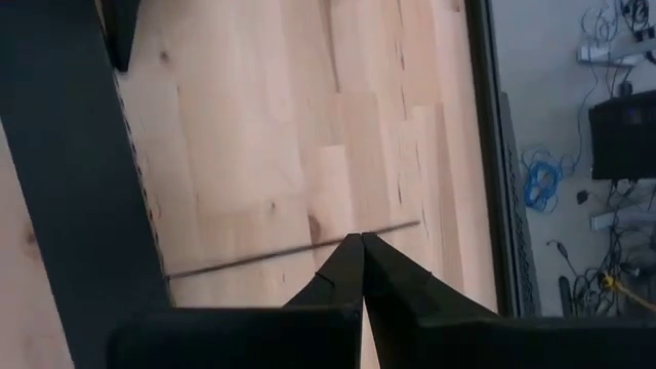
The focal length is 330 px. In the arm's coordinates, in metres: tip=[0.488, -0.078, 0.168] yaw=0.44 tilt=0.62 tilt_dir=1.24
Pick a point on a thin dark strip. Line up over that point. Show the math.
Thin dark strip: pixel (246, 260)
Going straight down, the gripper lands at: (256, 222)
Error right in the picture ≈ -0.006 m
Error up in the picture ≈ -0.027 m
Picture right, in the arm's axes = (cos(yaw), sin(yaw)) = (cos(0.44), sin(0.44)) = (0.905, 0.426)
Picture up, in the arm's axes = (-sin(yaw), cos(yaw)) = (-0.426, 0.905)
Move = error right × picture right + error up × picture up = -0.006 × (0.905, 0.426) + (-0.027) × (-0.426, 0.905) = (0.006, -0.027) m
Target = tip + move = (0.488, -0.078) + (0.006, -0.027) = (0.494, -0.105) m
Length of the move = √(0.006² + (-0.027)²) = 0.028 m
Already lined up (within 0.02 m)? 0.028 ≥ 0.02, so no
